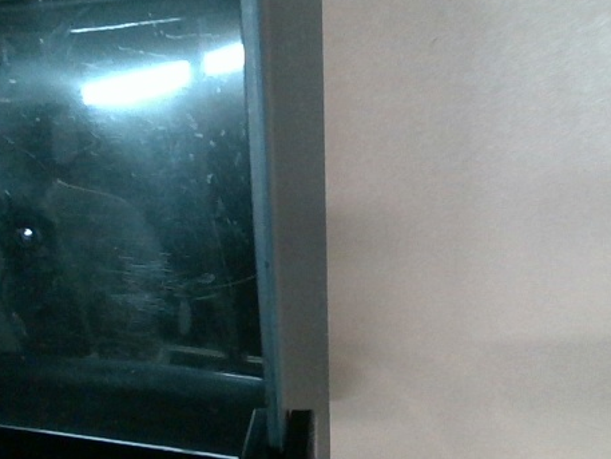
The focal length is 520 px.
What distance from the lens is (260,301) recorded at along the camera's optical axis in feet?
0.42

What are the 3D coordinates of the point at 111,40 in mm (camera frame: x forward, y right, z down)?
(233, -86, -83)

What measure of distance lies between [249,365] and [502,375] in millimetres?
120

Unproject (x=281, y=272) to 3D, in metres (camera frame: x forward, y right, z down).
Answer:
(0.130, -0.006, 0.011)

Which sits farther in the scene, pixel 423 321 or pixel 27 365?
pixel 27 365

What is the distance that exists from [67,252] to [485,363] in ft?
0.70

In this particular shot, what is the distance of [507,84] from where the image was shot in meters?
0.22

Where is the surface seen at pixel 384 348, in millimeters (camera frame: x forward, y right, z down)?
(242, 37, 56)

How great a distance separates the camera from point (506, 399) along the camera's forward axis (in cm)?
23.6

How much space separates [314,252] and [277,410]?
6.0cm

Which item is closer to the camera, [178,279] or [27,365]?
[178,279]

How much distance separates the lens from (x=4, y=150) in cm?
26.0

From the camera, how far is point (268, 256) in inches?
4.88

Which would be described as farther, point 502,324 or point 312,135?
point 502,324

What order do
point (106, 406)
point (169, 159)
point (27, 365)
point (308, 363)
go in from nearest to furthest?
point (308, 363) → point (169, 159) → point (106, 406) → point (27, 365)

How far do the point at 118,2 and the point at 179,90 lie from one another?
45 mm

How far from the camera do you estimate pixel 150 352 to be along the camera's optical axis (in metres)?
0.27

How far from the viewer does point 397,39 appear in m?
0.22

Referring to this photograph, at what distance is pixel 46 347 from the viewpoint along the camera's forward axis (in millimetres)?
283

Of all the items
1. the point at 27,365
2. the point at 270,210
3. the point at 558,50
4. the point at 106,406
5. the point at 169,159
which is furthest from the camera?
the point at 27,365

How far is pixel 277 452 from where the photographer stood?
133 millimetres

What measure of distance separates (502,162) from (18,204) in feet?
0.77

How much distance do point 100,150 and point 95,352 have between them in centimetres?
10.8
